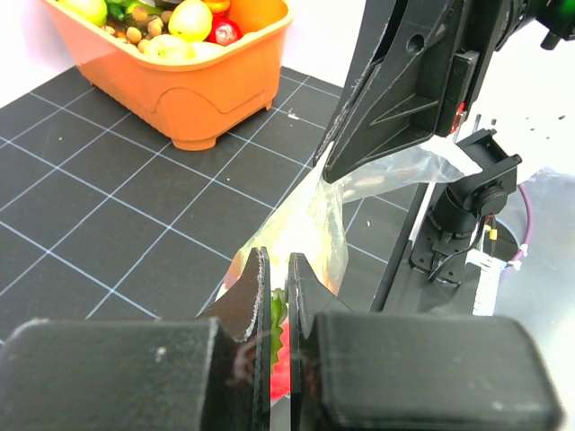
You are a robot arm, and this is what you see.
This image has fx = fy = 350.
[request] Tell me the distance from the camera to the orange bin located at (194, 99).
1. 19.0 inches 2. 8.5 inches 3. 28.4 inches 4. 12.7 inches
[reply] 1. 19.0 inches
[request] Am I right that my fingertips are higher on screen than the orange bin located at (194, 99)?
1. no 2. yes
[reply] 1. no
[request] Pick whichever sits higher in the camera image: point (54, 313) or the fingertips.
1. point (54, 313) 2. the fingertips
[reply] 2. the fingertips
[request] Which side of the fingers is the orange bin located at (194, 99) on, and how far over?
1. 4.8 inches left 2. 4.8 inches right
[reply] 1. 4.8 inches left
